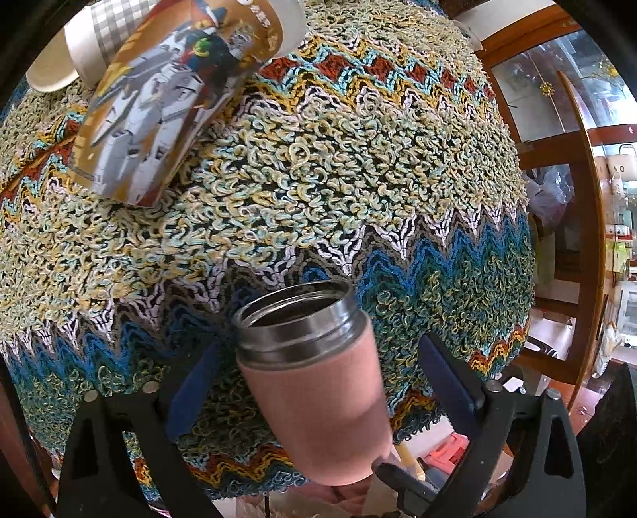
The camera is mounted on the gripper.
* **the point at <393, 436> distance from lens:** 17 centimetres
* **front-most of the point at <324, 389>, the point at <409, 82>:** the point at <324, 389>
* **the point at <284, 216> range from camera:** 13 centimetres
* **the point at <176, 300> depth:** 12 centimetres
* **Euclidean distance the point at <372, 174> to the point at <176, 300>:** 14 centimetres
